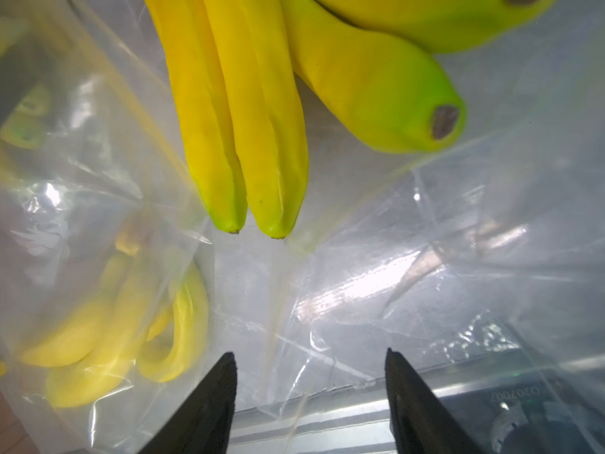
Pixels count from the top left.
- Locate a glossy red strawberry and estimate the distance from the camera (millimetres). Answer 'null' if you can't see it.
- null
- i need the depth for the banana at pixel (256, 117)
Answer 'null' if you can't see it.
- 108 mm.
